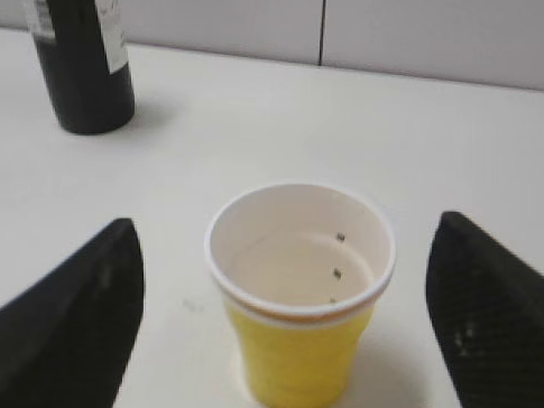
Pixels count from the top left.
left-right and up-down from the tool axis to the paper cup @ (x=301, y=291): right 0.2 inches and down 3.1 inches
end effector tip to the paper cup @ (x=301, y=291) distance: 4.6 inches
